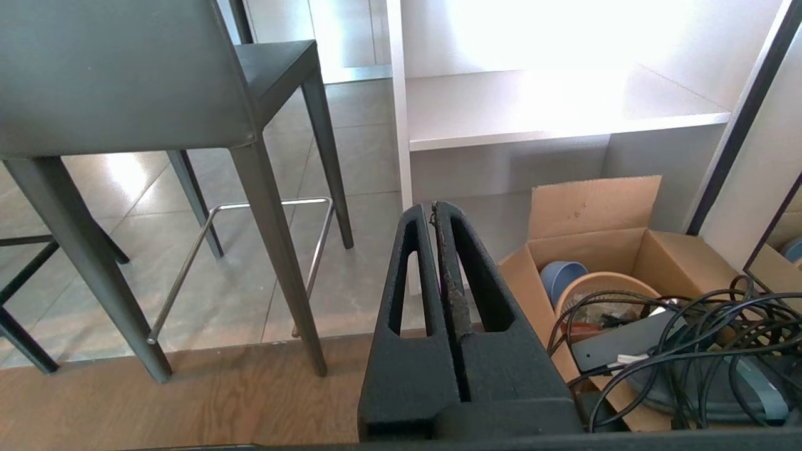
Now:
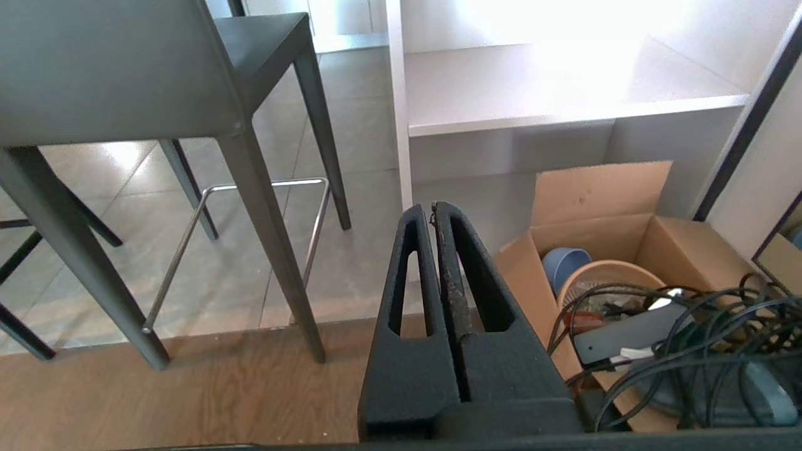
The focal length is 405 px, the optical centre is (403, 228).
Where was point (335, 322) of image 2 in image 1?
[337, 337]
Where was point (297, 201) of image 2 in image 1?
[302, 221]
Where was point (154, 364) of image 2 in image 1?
[156, 376]
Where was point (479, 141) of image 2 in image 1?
[478, 162]
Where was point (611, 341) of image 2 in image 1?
[608, 348]
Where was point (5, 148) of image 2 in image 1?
[30, 157]
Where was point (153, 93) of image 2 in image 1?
[172, 106]
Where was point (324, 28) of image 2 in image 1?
[330, 62]
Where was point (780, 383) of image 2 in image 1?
[770, 380]
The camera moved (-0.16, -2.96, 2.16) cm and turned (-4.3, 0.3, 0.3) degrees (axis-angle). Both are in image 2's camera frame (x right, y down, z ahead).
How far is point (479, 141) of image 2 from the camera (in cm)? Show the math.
In image 1: (478, 162)
Lens distortion: small
Without the rotation = (478, 162) rotated by (4.3, -0.3, -0.3) degrees = (477, 130)
Shift in y = 130 − 141 = -11 px
Pixels from centre = 130 − 228 = -98 px
Depth = (focal length × move down − pixels from centre × move ahead) / shift = (405 × (-2.96) − (-98) × 2.16) / (-11) = (-1198.8 − (-211.68)) / (-11) = -987.12 / (-11) = 89.7 cm
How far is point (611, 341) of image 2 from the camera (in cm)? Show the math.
In image 1: (608, 348)
Lens distortion: small
Without the rotation = (608, 348) rotated by (4.3, -0.3, -0.3) degrees = (602, 314)
Shift in y = 314 − 341 = -27 px
Pixels from centre = 314 − 228 = 86 px
Depth = (focal length × move down − pixels from centre × move ahead) / shift = (405 × (-2.96) − 86 × 2.16) / (-27) = (-1198.8 − 185.76) / (-27) = -1384.56 / (-27) = 51.3 cm
